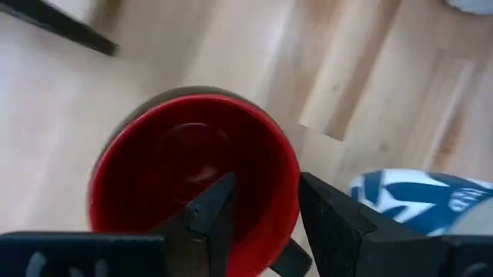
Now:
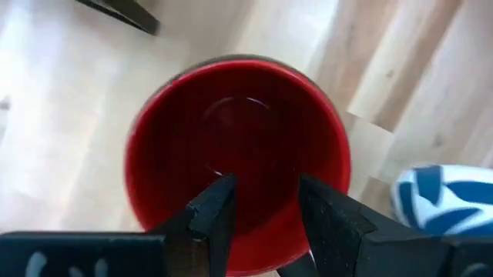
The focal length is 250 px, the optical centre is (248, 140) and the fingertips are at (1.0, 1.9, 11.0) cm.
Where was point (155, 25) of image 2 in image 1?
[112, 47]
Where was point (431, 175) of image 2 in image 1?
[374, 179]
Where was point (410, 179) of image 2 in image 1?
[359, 184]
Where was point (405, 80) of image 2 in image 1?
[349, 93]
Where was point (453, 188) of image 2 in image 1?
[390, 190]
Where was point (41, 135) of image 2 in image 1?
out of view
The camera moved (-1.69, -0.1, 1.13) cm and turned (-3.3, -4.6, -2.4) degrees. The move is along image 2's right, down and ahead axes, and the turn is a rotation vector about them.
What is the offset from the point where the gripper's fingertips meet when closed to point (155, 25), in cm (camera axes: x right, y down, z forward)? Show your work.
In image 1: (112, 47)
Lens distortion: small
With the camera's turn undone = (112, 47) rotated by (3.3, 4.6, 2.4) degrees = (138, 29)
Disparity in x = 138 - 155 = -17 px
Pixels from centre = 138 - 248 = -110 px
Depth = (focal length * move right - pixels from centre * move ahead) / disparity = (250 * (-1.69) - (-110) * 1.13) / (-17) = (-422.5 - (-124.3)) / (-17) = -298.2 / (-17) = 17.5 cm
Right of the camera = (x - centre x) * depth / focal length = (155 - 248) * 17.5 / 250 = -6.5 cm
Down from the camera = (y - centre y) * depth / focal length = (25 - 140) * 17.5 / 250 = -8.1 cm
Offset = (right, down, depth) - fingertips = (-6.5, -8.1, 17.5) - (1.0, 1.9, 11.0) = (-7.5, -10.0, 6.5) cm
Would closing now pinch that exact spot? no
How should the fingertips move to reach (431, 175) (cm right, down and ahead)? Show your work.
In image 1: (374, 179)
Lens distortion: small
With the camera's turn undone = (374, 179) rotated by (3.3, 4.6, 2.4) degrees = (398, 172)
Disparity in x = 398 - 431 = -33 px
Pixels from centre = 398 - 248 = 150 px
Depth = (focal length * move right - pixels from centre * move ahead) / disparity = (250 * (-1.69) - 150 * 1.13) / (-33) = (-422.5 - 169.5) / (-33) = -592 / (-33) = 17.9 cm
Right of the camera: about 13.3 cm
Down from the camera: about 2.5 cm
Offset = (right, down, depth) - fingertips = (13.3, 2.5, 17.9) - (1.0, 1.9, 11.0) = (12.3, 0.6, 6.9) cm
Would closing now pinch that exact spot? no
